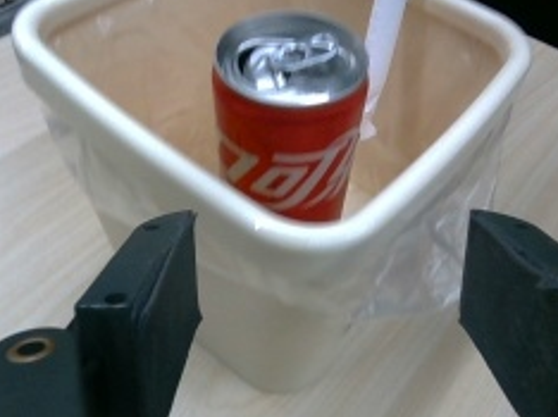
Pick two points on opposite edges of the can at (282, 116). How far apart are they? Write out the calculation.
True size ≈ 5.2 cm
Endpoints: (215, 116), (361, 116)
Apparent size = 361 - 215 = 146 px
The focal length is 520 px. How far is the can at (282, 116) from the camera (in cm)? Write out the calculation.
Depth = focal length × true size / apparent size = 520 × 5.2 / 146 = 18.5 cm
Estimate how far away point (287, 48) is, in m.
0.184
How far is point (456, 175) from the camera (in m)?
0.185
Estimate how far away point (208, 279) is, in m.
0.197
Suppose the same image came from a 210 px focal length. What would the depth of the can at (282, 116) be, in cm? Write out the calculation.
Depth = focal length × true size / apparent size = 210 × 5.2 / 146 = 7.5 cm
